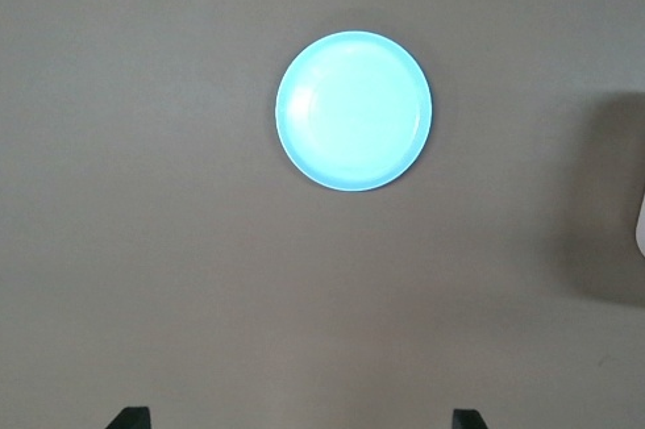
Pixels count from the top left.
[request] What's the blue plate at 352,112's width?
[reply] 186 millimeters
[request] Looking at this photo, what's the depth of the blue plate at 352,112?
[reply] 618 millimeters
